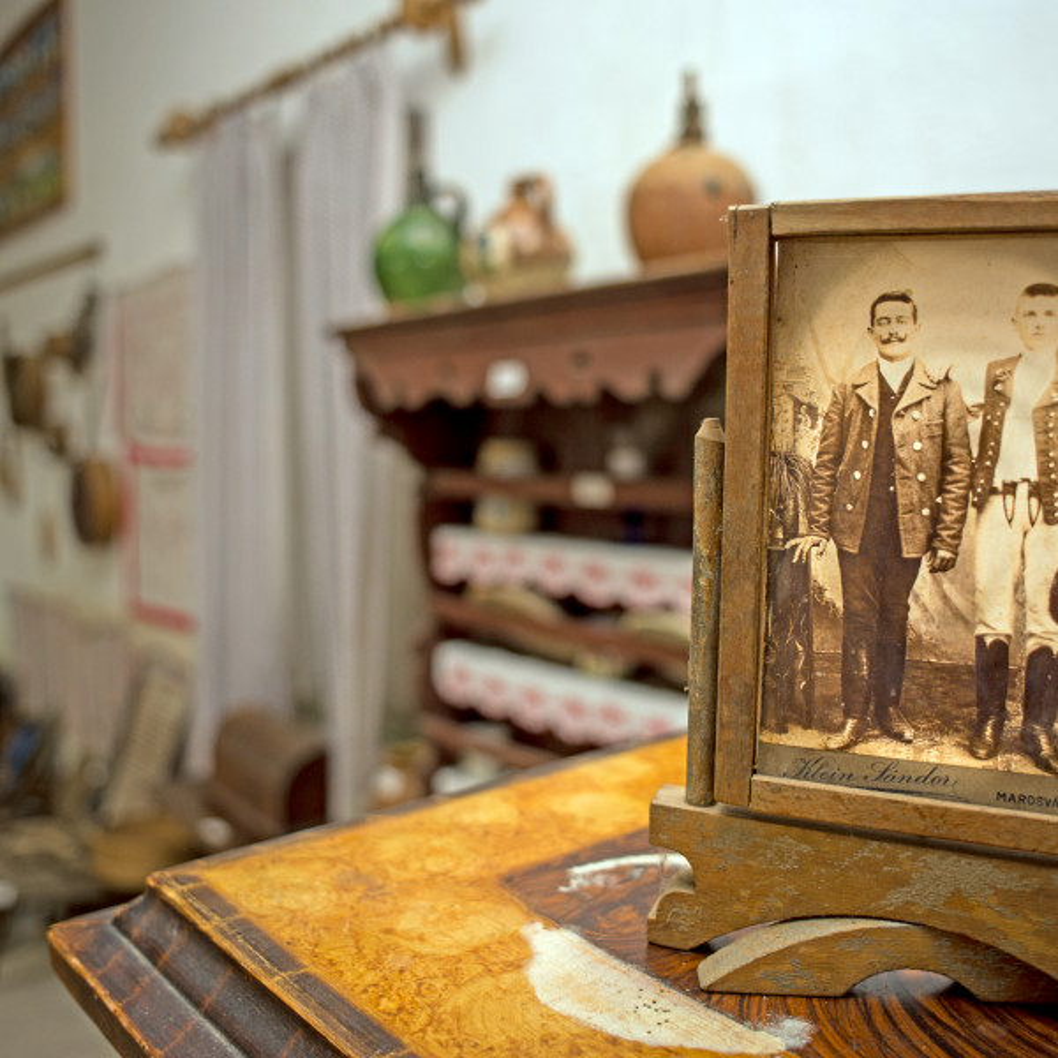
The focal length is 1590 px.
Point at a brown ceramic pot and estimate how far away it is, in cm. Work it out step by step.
Location: (686, 198)
Edges: (669, 265), (692, 78)
Span in the image = √((692 − 669)² + (265 − 78)²) = 188 px
Physical span ≈ 27.7 cm
Depth = focal length × physical span ÷ span in the image = 1590 × 27.7 ÷ 188 = 234.3 cm
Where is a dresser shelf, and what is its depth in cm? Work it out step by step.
Location: (572, 484)
Edges: (551, 748), (565, 290)
Span in the image = √((565 − 551)² + (748 − 290)²) = 458 px
Physical span ≈ 75.6 cm
Depth = focal length × physical span ÷ span in the image = 1590 × 75.6 ÷ 458 = 262.5 cm
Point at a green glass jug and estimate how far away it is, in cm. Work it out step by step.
Location: (422, 237)
Edges: (417, 304), (420, 115)
Span in the image = √((420 − 417)² + (304 − 115)²) = 189 px
Physical span ≈ 32.0 cm
Depth = focal length × physical span ÷ span in the image = 1590 × 32.0 ÷ 189 = 269.2 cm
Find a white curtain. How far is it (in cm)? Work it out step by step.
Location: (339, 427)
Edges: (344, 67), (350, 813)
Span in the image = √((350 − 344)² + (813 − 67)²) = 746 px
Physical span ≈ 150.8 cm
Depth = focal length × physical span ÷ span in the image = 1590 × 150.8 ÷ 746 = 321.4 cm
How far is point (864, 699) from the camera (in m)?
1.323
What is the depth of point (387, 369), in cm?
269.4
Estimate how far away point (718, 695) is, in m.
1.345
